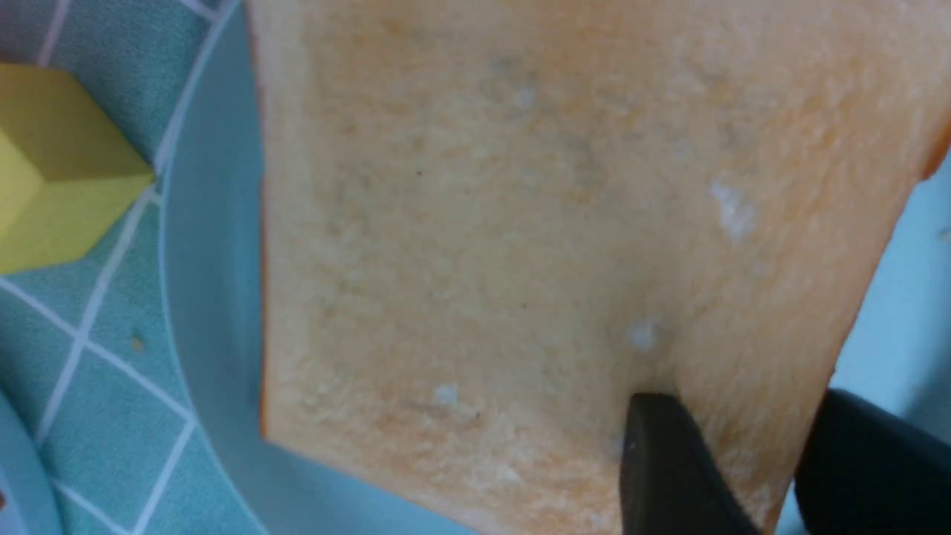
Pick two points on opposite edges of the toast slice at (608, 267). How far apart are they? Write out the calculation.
Physical size ≈ 9.7 cm
Edge pixels: (263, 267), (876, 267)
Size in the image = 876 - 263 = 613 px
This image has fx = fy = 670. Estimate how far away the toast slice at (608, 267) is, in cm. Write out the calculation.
Distance from the camera = focal length × physical size / size in the image = 670 × 9.7 / 613 = 10.6 cm
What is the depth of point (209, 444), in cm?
16.4
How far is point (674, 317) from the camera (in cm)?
10.5
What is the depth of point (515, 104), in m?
0.103
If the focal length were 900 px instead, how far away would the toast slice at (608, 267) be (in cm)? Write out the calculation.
Distance from the camera = focal length × physical size / size in the image = 900 × 9.7 / 613 = 14.2 cm
